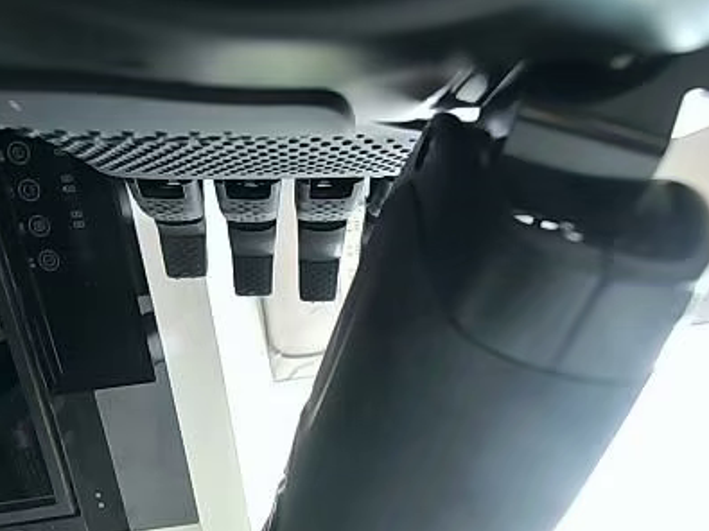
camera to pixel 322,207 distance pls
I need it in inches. 6
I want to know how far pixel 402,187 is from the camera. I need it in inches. 3
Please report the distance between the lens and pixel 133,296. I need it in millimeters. 411
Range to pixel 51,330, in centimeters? 41
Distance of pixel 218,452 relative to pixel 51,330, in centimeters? 17
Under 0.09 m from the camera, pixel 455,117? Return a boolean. true
